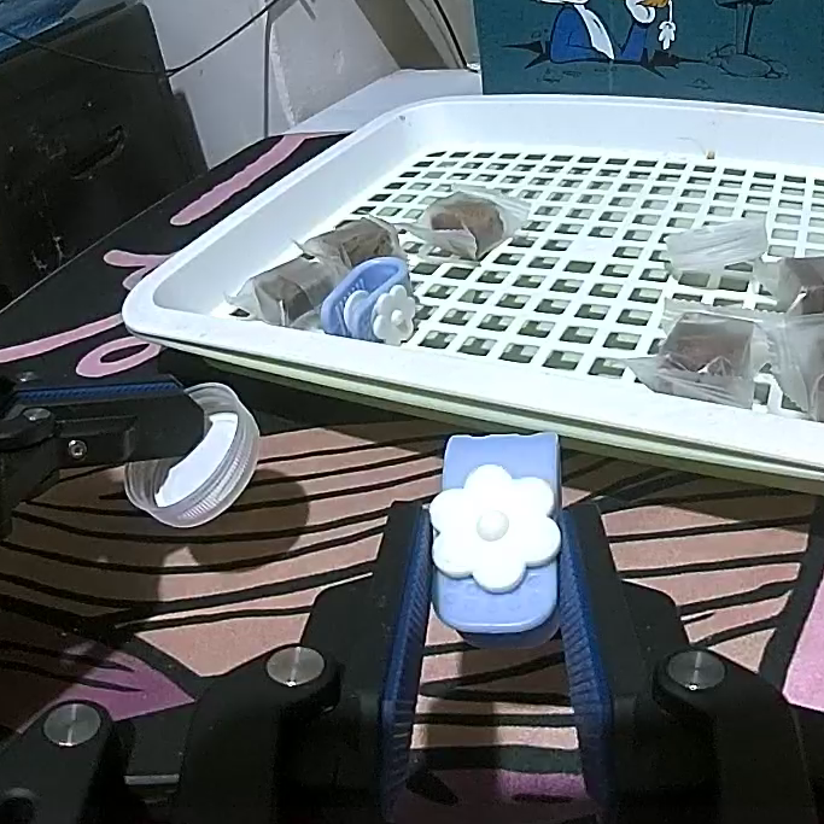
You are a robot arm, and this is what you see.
Question: For the log: distance between the blue clip @ (x=364, y=310) and the white flower @ (x=492, y=522)?
[A] 14.8 centimetres
[B] 6.9 centimetres
Answer: A

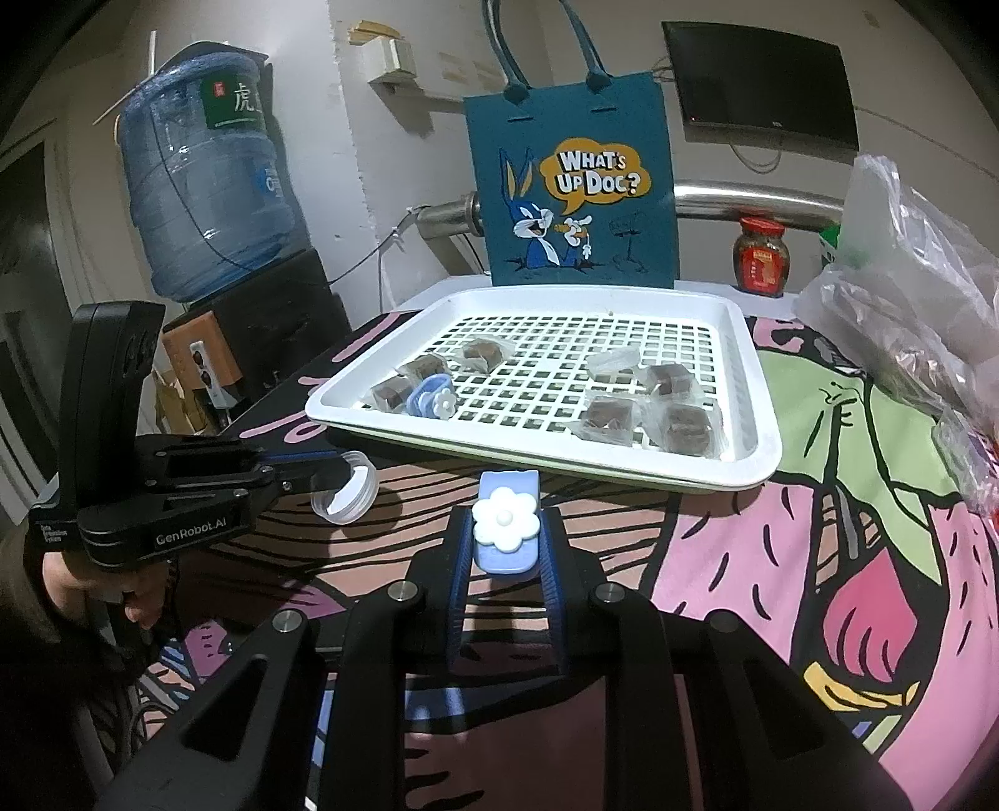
Question: For the log: distance between the white slotted tray @ (x=511, y=415) and the white flower @ (x=504, y=516)?
[A] 14.4 centimetres
[B] 26.0 centimetres
[C] 8.0 centimetres
Answer: A

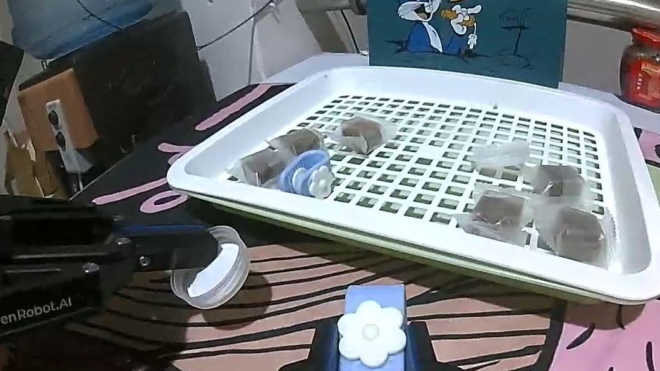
Question: For the log: distance between the white grid tray @ (x=395, y=200) and the white flower @ (x=370, y=331)?
[A] 6.8 centimetres
[B] 27.1 centimetres
[C] 13.6 centimetres
[D] 3.4 centimetres
Answer: C

